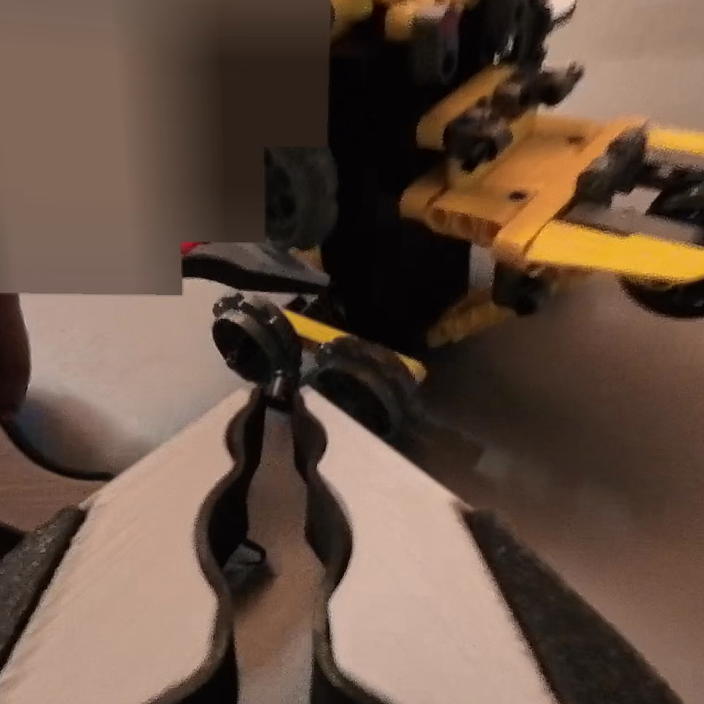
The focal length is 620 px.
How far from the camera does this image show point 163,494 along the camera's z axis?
0.094 meters

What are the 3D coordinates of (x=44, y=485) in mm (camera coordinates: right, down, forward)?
(-79, 35, 146)

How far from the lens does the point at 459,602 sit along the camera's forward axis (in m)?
0.077

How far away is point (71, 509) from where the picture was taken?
88mm

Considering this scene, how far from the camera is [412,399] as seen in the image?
18.6 cm

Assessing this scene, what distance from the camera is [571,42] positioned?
1.413 feet

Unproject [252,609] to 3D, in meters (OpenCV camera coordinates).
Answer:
(-0.030, 0.076, 0.168)

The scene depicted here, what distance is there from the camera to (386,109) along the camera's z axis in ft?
0.572

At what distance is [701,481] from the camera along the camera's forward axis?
0.187m

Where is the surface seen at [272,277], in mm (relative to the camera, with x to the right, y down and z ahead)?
(-25, -19, 182)

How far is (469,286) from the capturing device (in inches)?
10.65

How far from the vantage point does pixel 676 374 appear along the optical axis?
0.219m
